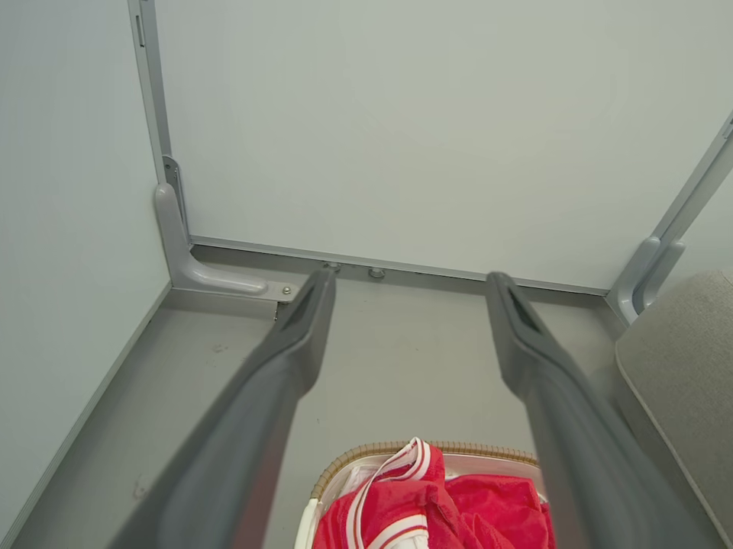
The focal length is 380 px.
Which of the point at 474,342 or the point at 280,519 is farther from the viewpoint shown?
the point at 474,342

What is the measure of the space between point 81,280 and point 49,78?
0.20 metres

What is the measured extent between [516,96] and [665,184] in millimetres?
373

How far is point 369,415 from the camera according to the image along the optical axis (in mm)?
598

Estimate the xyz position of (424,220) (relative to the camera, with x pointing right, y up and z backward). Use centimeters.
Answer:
(11.8, 10.7, -72.3)

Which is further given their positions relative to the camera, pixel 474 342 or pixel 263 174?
pixel 474 342

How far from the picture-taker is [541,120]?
0.60 meters

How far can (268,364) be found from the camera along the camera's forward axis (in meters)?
0.08

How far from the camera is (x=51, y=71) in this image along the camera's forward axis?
327mm

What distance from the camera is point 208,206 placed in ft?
2.32

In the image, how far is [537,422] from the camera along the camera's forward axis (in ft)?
0.23

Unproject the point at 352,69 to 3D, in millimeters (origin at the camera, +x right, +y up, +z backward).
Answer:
(-20, 313, -555)

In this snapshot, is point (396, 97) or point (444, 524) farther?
point (396, 97)

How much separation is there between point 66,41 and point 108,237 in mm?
209

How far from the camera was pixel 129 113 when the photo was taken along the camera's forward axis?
45.2 cm

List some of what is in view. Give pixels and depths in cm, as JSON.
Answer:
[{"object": "clothing", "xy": [437, 508], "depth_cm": 35.9}]

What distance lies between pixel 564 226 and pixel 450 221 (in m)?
0.24

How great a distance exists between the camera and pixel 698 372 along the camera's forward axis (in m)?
0.45
